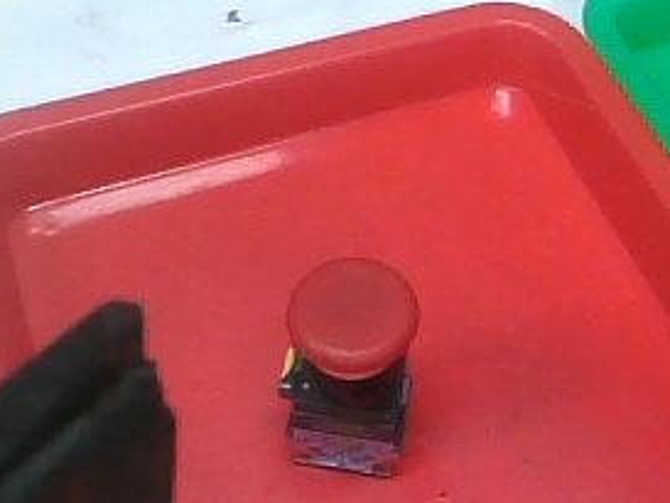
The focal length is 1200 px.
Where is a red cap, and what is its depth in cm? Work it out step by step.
Location: (352, 307)
Opposite edges: (309, 272), (396, 359)
Span in pixels = √((396 − 309)² + (359 − 272)²) = 123 px
Actual span ≈ 3.7 cm
Depth = focal length × actual span ÷ span in pixels = 1200 × 3.7 ÷ 123 = 36.1 cm
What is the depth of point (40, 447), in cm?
8.6
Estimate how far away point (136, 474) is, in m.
0.101
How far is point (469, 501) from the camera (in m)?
0.392
